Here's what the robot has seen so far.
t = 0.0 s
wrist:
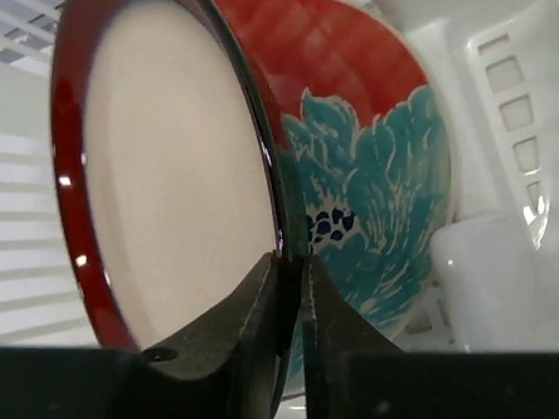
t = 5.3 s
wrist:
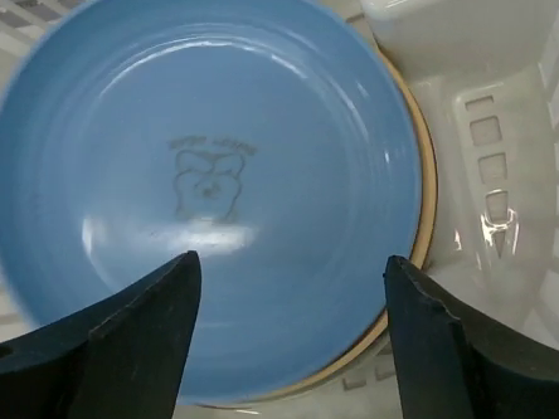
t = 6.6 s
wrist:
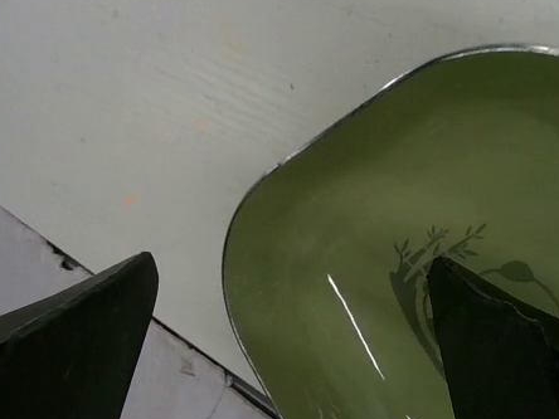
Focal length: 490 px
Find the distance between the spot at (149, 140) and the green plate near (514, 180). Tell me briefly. roughly 0.155 m
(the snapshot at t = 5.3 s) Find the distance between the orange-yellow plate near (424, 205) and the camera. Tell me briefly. Looks like 0.214 m.
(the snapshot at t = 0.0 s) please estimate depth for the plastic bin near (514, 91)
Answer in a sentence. The plastic bin near (514, 91) sits about 0.231 m away.
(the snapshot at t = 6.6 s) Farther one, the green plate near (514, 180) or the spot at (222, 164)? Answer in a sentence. The spot at (222, 164), it's more distant.
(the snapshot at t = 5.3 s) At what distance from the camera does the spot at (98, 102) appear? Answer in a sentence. The depth is 0.267 m.
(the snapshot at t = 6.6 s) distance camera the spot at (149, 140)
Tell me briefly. Somewhere near 0.226 m.
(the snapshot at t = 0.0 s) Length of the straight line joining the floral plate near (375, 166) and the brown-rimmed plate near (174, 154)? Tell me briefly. About 0.097 m, straight-line.
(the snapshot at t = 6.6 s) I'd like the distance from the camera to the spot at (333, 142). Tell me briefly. 0.149 m, roughly.
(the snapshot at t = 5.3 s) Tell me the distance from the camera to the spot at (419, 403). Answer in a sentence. The spot at (419, 403) sits about 0.104 m away.
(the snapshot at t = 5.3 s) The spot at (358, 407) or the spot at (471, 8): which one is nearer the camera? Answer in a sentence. It's the spot at (471, 8).
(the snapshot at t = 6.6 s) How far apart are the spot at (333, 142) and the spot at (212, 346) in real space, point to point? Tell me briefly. Somewhere around 0.130 m.
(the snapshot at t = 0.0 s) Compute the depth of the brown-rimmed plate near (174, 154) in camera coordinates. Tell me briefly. Close to 0.217 m.
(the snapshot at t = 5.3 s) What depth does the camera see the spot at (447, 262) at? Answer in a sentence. That's 0.268 m.
